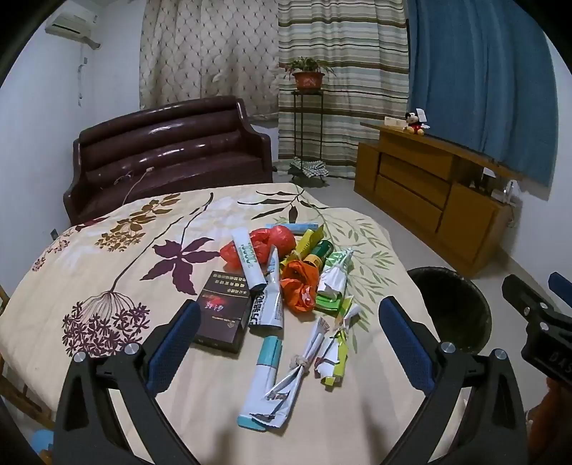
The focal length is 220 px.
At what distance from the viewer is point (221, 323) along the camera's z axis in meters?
0.190

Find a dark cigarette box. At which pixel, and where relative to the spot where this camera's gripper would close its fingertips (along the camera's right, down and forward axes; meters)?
(220, 315), offset (-0.067, 0.038, 0.068)

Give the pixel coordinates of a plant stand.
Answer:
(299, 119)

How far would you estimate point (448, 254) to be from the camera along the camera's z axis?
44.34 inches

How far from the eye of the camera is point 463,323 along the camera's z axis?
35.2cm

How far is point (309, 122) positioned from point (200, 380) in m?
2.269

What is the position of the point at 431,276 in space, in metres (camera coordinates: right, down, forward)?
(0.332, 0.084, 0.431)

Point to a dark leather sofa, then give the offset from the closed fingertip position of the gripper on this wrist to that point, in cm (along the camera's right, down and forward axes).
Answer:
(168, 150), offset (-115.6, -89.3, 161.3)

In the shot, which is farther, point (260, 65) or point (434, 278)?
point (260, 65)

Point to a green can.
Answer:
(320, 252)

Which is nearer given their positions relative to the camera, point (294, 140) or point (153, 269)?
point (153, 269)

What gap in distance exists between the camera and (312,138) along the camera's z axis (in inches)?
81.54

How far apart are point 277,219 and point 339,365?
28.1 centimetres

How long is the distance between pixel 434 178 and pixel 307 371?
1.388 meters

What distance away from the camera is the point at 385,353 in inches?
7.00

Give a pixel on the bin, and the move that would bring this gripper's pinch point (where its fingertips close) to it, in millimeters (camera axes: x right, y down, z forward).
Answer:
[454, 308], offset (397, 128, 268)

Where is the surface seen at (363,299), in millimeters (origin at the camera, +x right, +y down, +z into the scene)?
(85, 68, 238)

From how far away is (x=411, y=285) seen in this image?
0.814 feet

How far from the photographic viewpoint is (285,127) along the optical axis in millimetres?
2213

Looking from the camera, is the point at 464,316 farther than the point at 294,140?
No

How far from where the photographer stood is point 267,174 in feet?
6.481

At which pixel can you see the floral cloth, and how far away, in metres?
(107,258), 0.291 metres

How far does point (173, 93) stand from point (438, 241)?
9.168 feet
